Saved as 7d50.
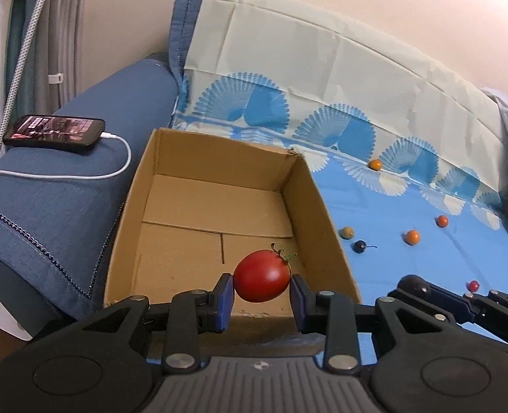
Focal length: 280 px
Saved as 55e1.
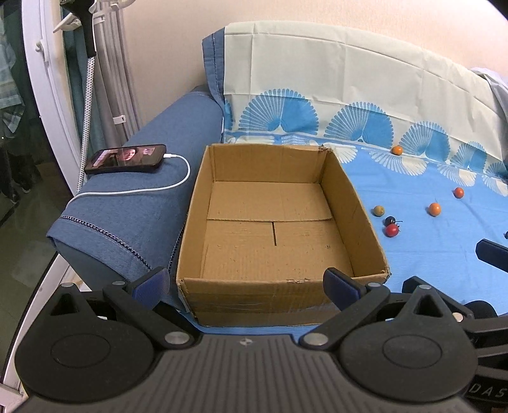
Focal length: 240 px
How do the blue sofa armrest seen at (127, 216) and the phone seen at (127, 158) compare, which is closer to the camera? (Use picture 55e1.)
the blue sofa armrest
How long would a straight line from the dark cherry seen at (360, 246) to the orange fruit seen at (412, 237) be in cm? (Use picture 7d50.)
18.2 centimeters
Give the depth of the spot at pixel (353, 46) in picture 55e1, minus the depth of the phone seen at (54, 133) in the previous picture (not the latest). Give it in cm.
27.2 centimeters
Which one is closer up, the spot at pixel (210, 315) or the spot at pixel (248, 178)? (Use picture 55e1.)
the spot at pixel (210, 315)
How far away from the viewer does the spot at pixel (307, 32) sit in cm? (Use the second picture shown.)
57.3 centimeters
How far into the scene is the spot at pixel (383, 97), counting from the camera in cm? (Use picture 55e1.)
64.0 centimeters
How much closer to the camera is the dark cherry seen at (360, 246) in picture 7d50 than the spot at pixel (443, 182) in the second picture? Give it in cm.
8.1 centimeters
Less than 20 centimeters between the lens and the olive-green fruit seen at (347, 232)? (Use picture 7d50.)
no
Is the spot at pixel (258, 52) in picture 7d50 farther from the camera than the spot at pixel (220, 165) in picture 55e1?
yes
